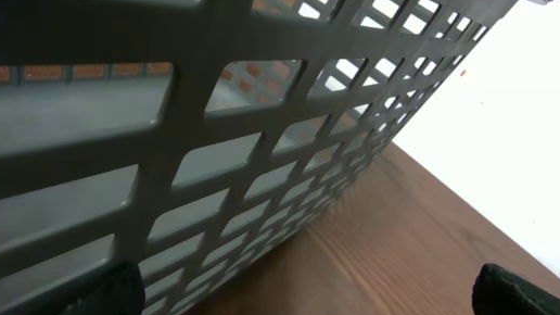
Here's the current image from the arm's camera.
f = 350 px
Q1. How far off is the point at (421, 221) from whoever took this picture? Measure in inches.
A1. approximately 18.7in

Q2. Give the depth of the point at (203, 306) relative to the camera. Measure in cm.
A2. approximately 26.0cm

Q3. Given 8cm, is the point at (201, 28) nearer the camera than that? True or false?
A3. true

